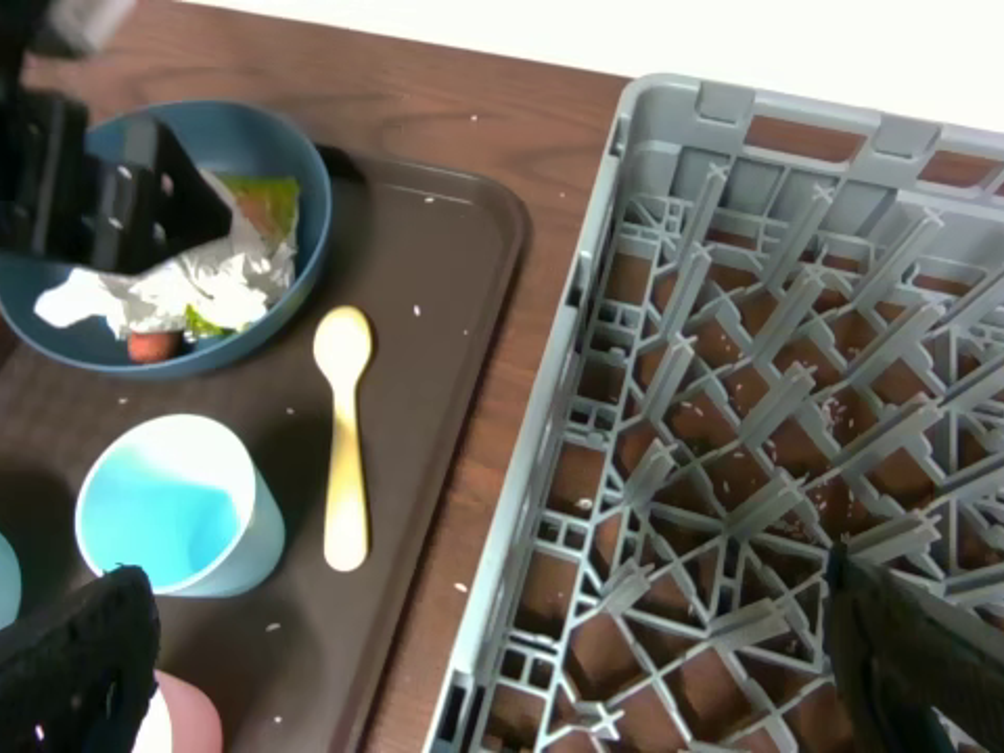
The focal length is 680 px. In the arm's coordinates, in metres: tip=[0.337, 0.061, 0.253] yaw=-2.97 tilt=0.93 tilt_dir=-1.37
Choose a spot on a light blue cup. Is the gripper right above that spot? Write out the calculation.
Light blue cup: pixel (178, 515)
Going straight down, the gripper lands at: (501, 709)
Offset right in the image ~ -0.154 m
Offset up in the image ~ 0.082 m
Image right, in the arm's axes = (cos(yaw), sin(yaw)) = (cos(-2.97), sin(-2.97)) = (-0.985, -0.171)
Image up, in the arm's axes = (-sin(yaw), cos(yaw)) = (0.171, -0.985)
Move = offset right * image right + offset up * image up = -0.154 * (-0.985, -0.171) + 0.082 * (0.171, -0.985) = (0.166, -0.054) m
Goal = tip + move = (0.337, 0.061) + (0.166, -0.054) = (0.503, 0.007) m
Length of the move = sqrt(0.166**2 + (-0.054)**2) = 0.175 m
Lined up (within 0.02 m)? 0.175 >= 0.02, so no
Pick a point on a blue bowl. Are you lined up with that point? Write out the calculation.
Blue bowl: pixel (239, 139)
Going straight down, the gripper lands at: (501, 709)
Offset right in the image ~ -0.169 m
Offset up in the image ~ 0.337 m
Image right, in the arm's axes = (cos(yaw), sin(yaw)) = (cos(-2.97), sin(-2.97)) = (-0.985, -0.171)
Image up, in the arm's axes = (-sin(yaw), cos(yaw)) = (0.171, -0.985)
Move = offset right * image right + offset up * image up = -0.169 * (-0.985, -0.171) + 0.337 * (0.171, -0.985) = (0.224, -0.303) m
Goal = tip + move = (0.337, 0.061) + (0.224, -0.303) = (0.561, -0.242) m
Length of the move = sqrt(0.224**2 + (-0.303)**2) = 0.377 m
Lined up (within 0.02 m)? 0.377 >= 0.02, so no
